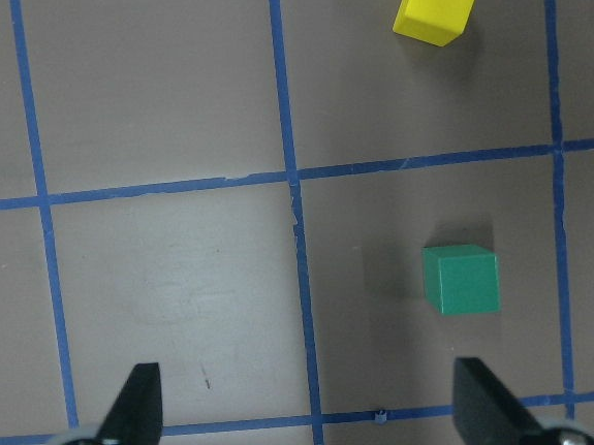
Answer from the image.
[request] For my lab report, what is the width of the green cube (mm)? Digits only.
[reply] 62
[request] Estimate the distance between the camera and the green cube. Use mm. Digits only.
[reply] 402
